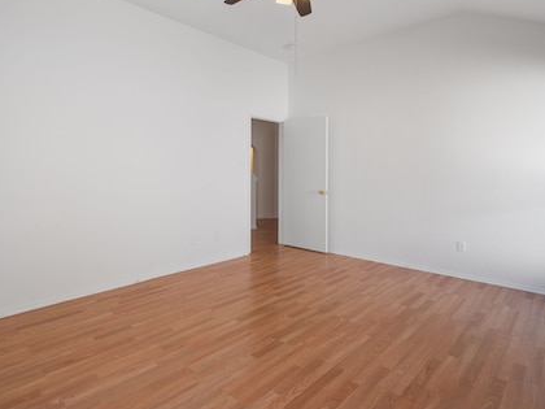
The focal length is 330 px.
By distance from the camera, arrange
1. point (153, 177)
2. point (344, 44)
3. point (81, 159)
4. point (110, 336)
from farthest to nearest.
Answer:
point (344, 44) → point (153, 177) → point (81, 159) → point (110, 336)

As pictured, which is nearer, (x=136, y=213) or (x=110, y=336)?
(x=110, y=336)

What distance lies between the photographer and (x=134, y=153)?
3774 mm

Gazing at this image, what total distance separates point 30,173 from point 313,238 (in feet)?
13.5

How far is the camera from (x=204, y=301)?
3424mm

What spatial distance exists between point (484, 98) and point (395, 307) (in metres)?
2.76

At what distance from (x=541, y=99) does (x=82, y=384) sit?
5060 mm

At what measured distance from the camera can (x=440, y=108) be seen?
4.50m

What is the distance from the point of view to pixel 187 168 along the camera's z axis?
4385 mm

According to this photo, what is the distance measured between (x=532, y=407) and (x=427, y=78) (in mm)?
3774

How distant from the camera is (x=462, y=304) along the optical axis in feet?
12.0

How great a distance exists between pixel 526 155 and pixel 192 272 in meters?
4.20

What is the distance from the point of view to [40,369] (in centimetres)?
220

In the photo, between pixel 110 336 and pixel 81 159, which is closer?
pixel 110 336

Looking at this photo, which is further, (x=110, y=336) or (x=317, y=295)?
(x=317, y=295)

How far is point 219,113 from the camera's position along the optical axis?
4749 mm

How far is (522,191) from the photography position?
13.4 ft

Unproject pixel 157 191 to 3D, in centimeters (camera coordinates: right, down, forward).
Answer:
(-146, -17, 406)

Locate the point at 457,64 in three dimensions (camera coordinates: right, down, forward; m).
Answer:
(2.32, -1.80, 4.32)

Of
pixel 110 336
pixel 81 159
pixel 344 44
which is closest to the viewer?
pixel 110 336

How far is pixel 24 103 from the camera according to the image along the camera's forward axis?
284 centimetres

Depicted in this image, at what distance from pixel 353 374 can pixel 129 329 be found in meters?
1.79

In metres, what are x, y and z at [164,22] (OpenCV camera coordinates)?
(-1.38, -2.31, 3.91)
